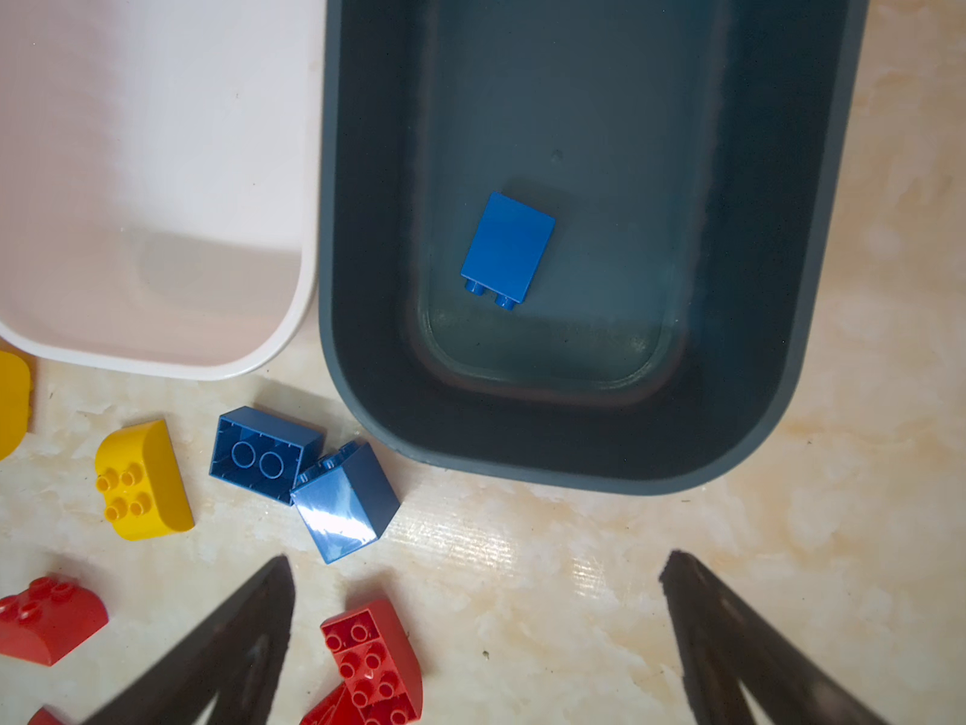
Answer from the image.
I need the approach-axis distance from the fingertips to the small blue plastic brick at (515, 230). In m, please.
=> Around 0.122 m.
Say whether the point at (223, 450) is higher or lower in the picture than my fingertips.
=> Higher.
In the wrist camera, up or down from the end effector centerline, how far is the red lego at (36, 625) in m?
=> Down by 0.150 m.
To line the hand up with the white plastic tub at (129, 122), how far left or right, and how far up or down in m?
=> Left by 0.184 m; up by 0.090 m.
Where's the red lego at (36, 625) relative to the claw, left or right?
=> Left.
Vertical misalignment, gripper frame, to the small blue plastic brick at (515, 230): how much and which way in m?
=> Up by 0.049 m.
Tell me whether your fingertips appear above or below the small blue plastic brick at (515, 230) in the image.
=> Below.
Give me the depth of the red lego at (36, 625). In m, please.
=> Around 0.232 m.
